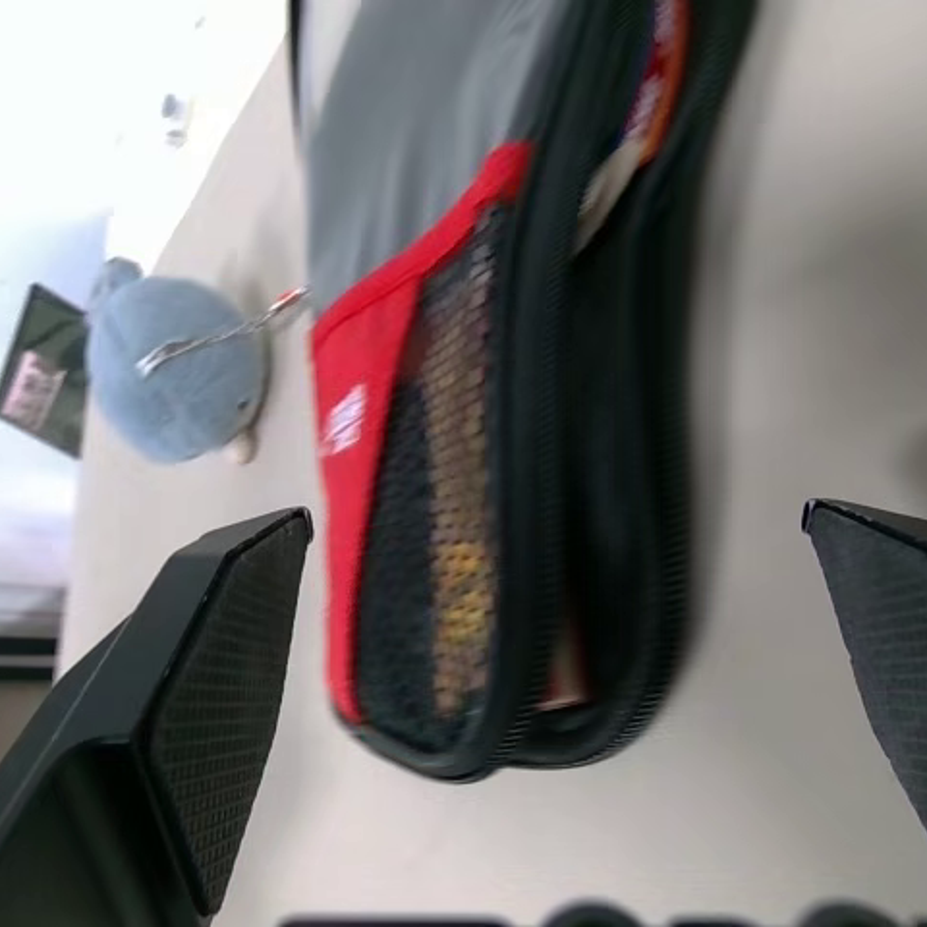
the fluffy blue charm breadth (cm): 7.7
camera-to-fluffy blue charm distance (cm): 32.5
